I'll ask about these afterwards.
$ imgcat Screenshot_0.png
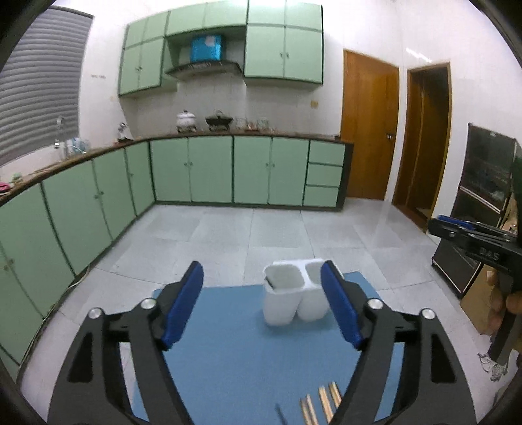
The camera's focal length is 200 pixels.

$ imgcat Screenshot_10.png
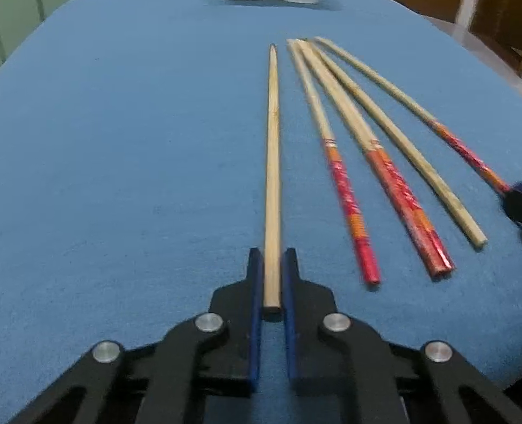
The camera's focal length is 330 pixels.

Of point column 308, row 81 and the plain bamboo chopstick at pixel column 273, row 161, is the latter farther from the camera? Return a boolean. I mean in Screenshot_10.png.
false
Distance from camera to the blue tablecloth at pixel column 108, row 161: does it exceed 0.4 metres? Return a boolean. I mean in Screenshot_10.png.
false
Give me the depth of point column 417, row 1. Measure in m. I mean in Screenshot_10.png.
2.12 metres
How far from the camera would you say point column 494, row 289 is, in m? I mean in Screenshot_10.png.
0.13 metres
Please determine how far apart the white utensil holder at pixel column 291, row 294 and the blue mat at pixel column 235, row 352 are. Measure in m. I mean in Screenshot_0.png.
0.16 metres
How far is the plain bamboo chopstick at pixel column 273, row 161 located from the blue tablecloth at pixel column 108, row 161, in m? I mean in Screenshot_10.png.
0.09 metres
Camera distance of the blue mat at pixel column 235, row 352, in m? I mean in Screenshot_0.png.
0.31 metres
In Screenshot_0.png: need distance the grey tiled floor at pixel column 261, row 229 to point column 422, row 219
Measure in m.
2.18 metres
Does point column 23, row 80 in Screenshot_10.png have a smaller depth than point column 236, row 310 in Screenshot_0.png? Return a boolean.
true
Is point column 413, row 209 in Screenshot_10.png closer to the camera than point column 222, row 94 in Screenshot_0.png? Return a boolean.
true
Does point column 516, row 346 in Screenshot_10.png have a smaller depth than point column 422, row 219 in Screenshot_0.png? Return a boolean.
true
